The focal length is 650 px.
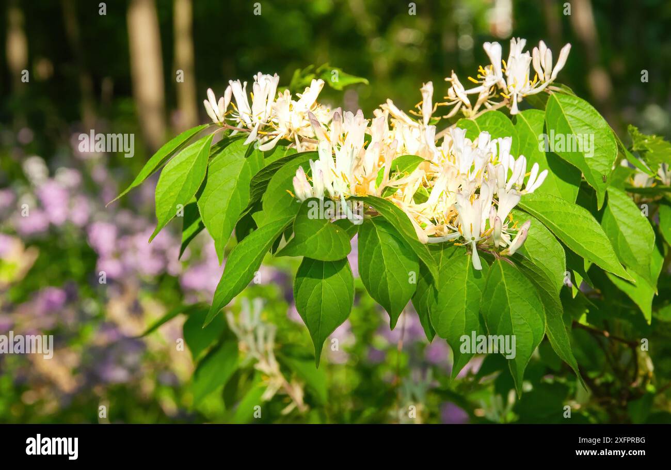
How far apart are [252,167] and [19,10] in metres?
15.5

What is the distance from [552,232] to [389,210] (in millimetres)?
313

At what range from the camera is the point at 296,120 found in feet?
3.89

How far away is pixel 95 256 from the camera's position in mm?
5699

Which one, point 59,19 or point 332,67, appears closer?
point 332,67

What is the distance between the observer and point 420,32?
78.7 feet

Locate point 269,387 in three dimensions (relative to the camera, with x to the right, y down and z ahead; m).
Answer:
(-0.18, 0.42, 1.78)

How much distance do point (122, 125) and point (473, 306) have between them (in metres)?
16.3

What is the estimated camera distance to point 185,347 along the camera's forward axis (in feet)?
13.0

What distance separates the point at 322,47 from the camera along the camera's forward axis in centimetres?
2530

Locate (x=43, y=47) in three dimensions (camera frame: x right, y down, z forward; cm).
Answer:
(-1029, -660, 2284)

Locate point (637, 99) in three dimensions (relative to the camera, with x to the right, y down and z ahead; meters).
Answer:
(5.50, -2.46, 11.78)

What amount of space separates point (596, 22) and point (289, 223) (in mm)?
23904

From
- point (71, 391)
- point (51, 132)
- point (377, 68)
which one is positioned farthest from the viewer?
point (377, 68)

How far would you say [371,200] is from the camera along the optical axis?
97 cm

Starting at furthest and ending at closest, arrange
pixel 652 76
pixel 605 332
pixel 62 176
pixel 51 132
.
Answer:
1. pixel 652 76
2. pixel 51 132
3. pixel 62 176
4. pixel 605 332

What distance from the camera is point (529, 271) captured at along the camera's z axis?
0.97 meters

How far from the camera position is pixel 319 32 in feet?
87.6

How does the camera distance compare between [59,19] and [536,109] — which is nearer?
[536,109]

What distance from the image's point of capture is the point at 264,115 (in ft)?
3.91

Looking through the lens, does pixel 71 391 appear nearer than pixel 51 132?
Yes

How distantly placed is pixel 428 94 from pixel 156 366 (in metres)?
3.19
